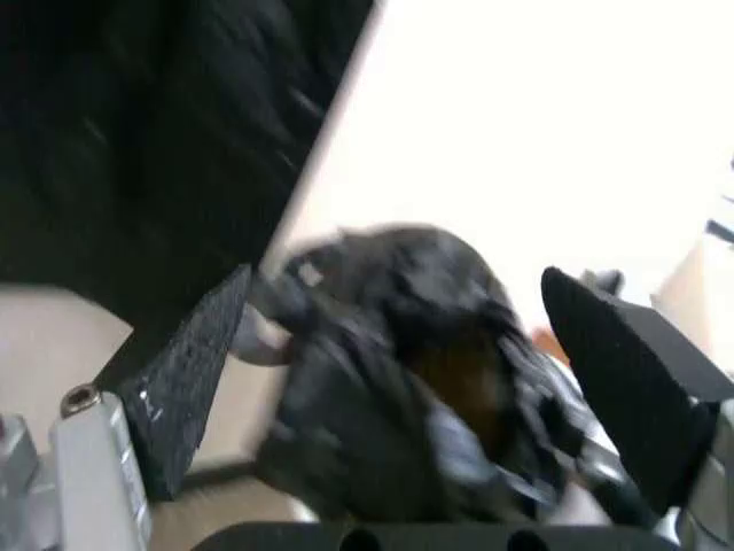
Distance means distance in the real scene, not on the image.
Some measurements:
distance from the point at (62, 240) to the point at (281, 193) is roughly 207 millimetres
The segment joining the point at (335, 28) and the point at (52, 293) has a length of 350 millimetres.
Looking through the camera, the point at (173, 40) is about 300 millimetres away.
